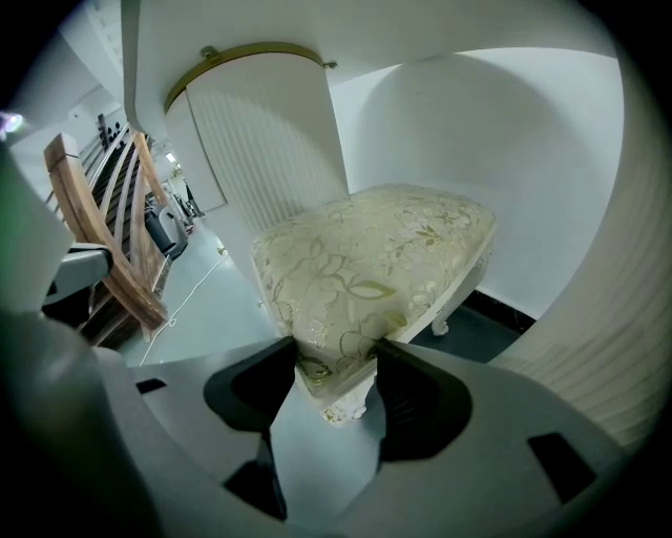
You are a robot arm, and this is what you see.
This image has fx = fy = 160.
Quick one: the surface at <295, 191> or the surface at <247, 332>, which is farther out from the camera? the surface at <247, 332>
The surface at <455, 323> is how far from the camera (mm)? 449 mm
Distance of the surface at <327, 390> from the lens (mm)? 85 mm
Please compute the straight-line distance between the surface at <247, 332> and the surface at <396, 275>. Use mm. 705 mm
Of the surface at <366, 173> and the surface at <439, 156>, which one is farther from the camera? the surface at <366, 173>
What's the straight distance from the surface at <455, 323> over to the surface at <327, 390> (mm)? 564 mm
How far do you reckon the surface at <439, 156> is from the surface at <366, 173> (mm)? 273 mm
